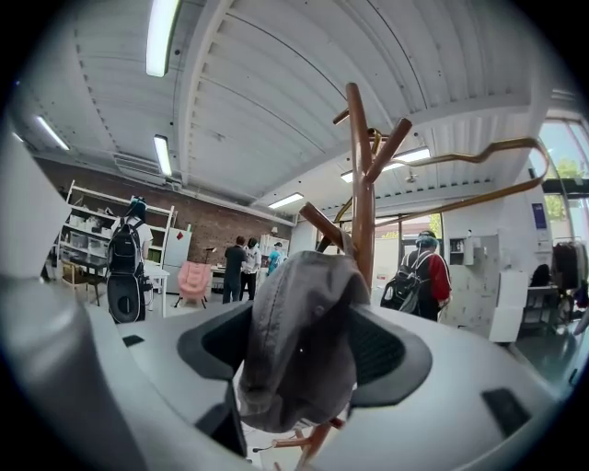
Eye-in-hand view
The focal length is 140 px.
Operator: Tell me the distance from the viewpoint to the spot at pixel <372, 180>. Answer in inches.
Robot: Somewhere near 7.2in.
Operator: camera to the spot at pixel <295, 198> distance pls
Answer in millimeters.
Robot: 2870mm or so.
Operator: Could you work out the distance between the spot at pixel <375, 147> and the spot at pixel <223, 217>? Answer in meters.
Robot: I get 4.501m.
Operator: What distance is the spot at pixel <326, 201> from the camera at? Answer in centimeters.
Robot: It's roughly 370.9cm from the lens.
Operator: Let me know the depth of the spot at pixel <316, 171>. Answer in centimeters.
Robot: Maybe 213.4cm.
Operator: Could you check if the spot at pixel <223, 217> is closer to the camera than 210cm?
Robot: nope
